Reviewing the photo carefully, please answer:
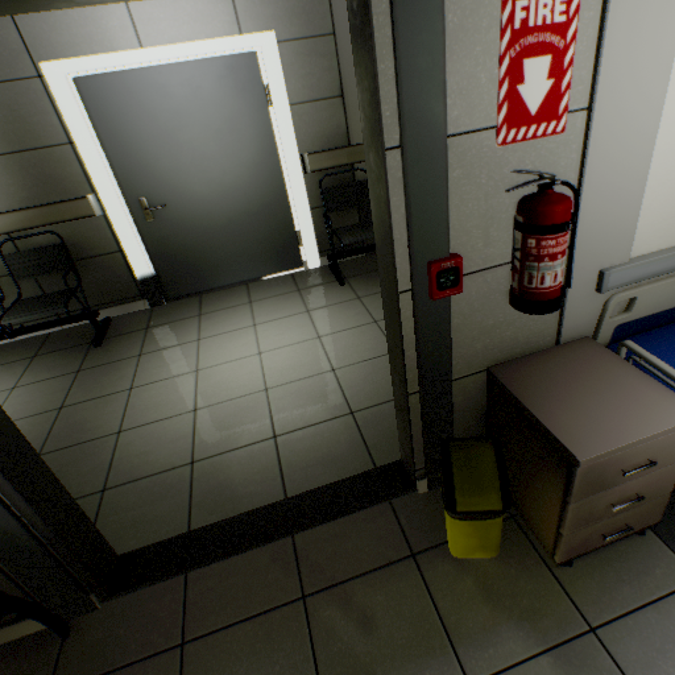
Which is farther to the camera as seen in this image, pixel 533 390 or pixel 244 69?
pixel 244 69

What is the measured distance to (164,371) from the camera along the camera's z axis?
3.49 meters

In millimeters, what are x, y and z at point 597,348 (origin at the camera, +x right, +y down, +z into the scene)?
(1120, 50, 1747)

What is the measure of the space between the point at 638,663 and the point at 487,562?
570 millimetres

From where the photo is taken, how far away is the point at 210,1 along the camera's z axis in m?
3.50

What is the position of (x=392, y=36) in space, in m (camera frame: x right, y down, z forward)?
(0.15, -0.81, 1.13)

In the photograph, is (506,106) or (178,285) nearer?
(506,106)

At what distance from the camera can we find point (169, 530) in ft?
7.22

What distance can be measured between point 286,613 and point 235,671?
0.26 metres

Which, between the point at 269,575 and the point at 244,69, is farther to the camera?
the point at 244,69

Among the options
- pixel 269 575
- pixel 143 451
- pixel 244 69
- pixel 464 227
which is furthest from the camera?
pixel 244 69

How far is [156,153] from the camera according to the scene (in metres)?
3.92

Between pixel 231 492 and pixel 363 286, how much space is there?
245 centimetres

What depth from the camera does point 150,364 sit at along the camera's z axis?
3.61m

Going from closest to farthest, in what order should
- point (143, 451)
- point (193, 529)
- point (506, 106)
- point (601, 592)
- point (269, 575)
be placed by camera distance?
point (506, 106), point (601, 592), point (269, 575), point (193, 529), point (143, 451)

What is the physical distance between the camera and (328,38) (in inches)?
150

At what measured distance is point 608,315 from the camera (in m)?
1.80

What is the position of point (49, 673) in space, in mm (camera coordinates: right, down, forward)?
(-1136, 1332, 1742)

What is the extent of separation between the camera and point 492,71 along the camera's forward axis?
1.24 metres

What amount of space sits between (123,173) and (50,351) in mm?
1785

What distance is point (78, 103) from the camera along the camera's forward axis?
3.63 meters

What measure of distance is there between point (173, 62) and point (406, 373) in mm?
3529

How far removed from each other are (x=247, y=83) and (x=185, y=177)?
1014 mm
